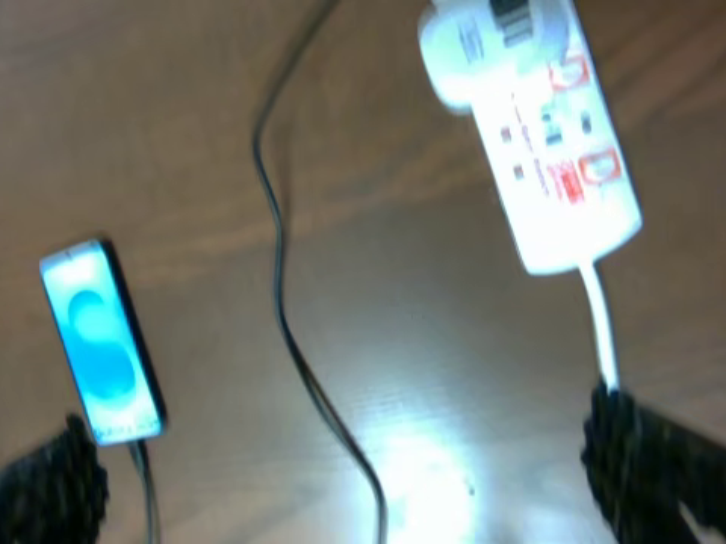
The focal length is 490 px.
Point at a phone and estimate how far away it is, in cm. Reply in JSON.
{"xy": [85, 287], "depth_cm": 39.7}
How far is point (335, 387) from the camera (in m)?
0.350
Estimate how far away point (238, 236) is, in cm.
36.0
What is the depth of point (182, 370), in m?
0.388
